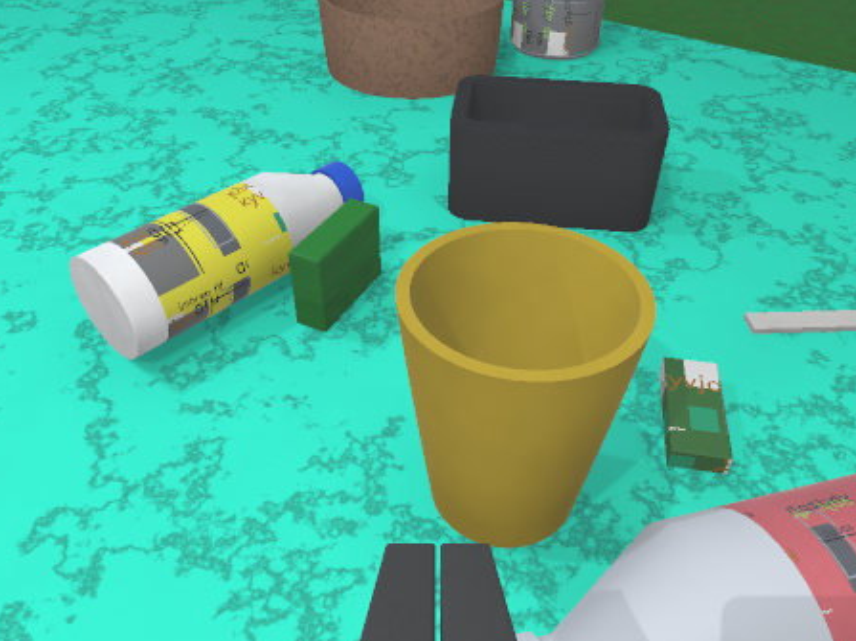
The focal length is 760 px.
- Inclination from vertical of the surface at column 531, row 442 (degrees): 7
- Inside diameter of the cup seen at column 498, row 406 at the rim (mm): 69
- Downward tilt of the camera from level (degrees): 40
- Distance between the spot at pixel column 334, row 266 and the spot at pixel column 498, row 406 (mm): 157
